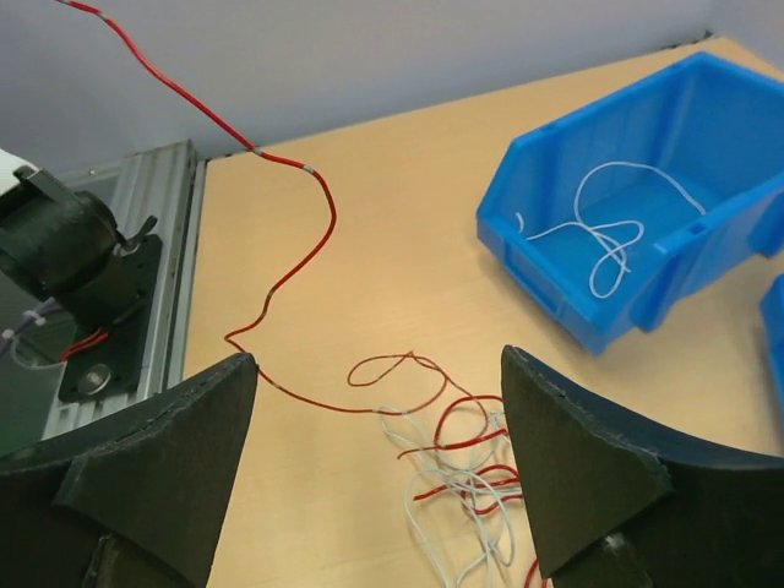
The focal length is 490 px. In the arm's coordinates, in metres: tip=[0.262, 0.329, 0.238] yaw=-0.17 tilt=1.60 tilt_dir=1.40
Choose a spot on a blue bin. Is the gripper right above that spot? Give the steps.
Blue bin: at (703, 121)
Where the gripper would land: (428, 548)
Offset right in the image ≈ 0.271 m
Offset up in the image ≈ 0.316 m
Image right, in the arm's axes = (cos(yaw), sin(yaw)) = (cos(-0.17), sin(-0.17)) = (0.986, -0.169)
Image up, in the arm's axes = (-sin(yaw), cos(yaw)) = (0.169, 0.986)
Move = offset right × image right + offset up × image up = 0.271 × (0.986, -0.169) + 0.316 × (0.169, 0.986) = (0.321, 0.266) m
New position = tip + move = (0.262, 0.329) + (0.321, 0.266) = (0.583, 0.595) m
Distance to move = √(0.321² + 0.266²) = 0.417 m
Lined up (within 0.02 m)? 0.417 ≥ 0.02, so no
